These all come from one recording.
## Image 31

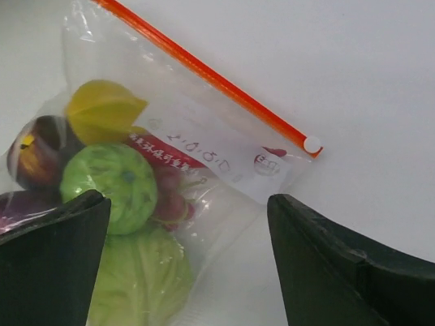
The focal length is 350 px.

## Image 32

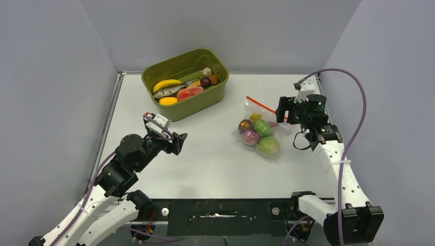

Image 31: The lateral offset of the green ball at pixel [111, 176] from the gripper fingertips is 5.9 cm left.
